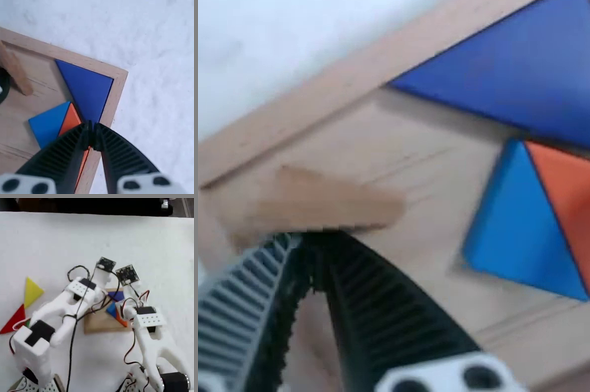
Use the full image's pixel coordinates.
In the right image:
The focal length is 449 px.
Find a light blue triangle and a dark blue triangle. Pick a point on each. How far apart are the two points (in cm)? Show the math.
Light blue triangle: pixel (513, 228), depth ≈ 10.8 cm
Dark blue triangle: pixel (538, 63), depth ≈ 10.1 cm
Gap in the image plane ≈ 3.8 cm
Depth gap = 10.8 − 10.1 = 0.7 cm
Straight-line distance = √(gap in the image plane² + depth gap²) = √(3.8² + 0.7²) = 3.9 cm
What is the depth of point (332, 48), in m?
0.108
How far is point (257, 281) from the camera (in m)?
0.095
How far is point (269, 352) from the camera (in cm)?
8.2
